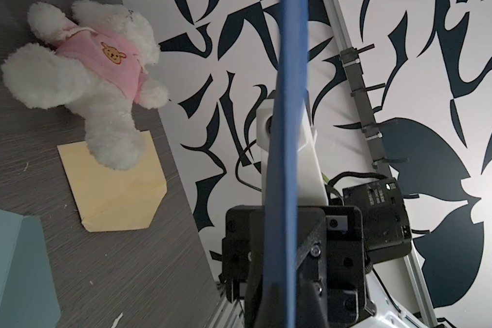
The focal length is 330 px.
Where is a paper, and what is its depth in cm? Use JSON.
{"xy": [118, 198], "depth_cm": 54.8}
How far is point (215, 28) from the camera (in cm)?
77.5
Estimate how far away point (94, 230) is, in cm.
48.7
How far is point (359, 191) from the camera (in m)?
0.298
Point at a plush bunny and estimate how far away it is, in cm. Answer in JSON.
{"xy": [92, 76], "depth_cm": 47.1}
